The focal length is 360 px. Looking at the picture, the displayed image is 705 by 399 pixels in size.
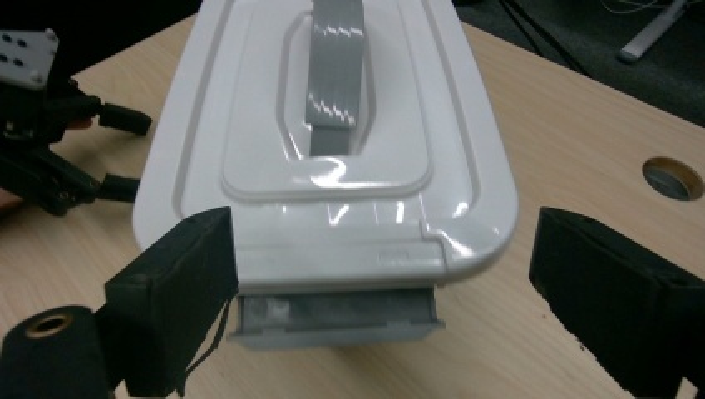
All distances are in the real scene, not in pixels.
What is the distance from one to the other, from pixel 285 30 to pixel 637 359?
221mm

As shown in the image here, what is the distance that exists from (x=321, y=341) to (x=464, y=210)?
85 millimetres

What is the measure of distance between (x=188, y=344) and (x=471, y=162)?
13.9 centimetres

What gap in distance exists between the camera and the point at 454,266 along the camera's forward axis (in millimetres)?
142

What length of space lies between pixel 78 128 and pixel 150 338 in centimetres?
34.6

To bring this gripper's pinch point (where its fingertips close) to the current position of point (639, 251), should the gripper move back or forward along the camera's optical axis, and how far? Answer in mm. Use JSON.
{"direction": "back", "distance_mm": 43}

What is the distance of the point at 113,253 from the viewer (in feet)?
0.94

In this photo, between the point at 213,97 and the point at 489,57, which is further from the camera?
the point at 489,57

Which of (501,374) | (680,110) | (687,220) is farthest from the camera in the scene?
(680,110)

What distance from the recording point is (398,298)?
0.535 ft

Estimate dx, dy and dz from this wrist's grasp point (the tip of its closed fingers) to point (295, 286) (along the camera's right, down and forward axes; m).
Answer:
(-0.031, 0.028, 0.028)

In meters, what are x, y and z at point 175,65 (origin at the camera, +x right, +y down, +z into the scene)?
(-0.204, -0.154, 0.415)

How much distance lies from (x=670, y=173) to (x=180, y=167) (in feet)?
1.35

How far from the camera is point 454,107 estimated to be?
0.19 metres

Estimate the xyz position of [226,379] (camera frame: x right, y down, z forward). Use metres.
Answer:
(-0.083, 0.120, 0.239)

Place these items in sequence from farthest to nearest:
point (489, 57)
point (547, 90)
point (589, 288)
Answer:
point (489, 57) > point (547, 90) > point (589, 288)

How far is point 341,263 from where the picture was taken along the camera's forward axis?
0.466ft

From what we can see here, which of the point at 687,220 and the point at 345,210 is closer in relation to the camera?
the point at 345,210

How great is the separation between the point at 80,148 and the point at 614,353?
427mm

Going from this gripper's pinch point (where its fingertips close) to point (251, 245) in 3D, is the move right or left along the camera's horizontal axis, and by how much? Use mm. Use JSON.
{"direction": "left", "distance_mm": 49}

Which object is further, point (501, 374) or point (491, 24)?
point (491, 24)

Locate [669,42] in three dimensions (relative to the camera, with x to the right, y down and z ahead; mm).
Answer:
(1271, -629, 1440)

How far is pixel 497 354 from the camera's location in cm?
24.5

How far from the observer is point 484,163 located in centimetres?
16.6

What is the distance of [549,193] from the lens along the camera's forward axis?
31.5 cm

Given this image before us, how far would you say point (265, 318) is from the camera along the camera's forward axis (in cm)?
16.0

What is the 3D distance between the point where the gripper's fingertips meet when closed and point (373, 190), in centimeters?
4.7
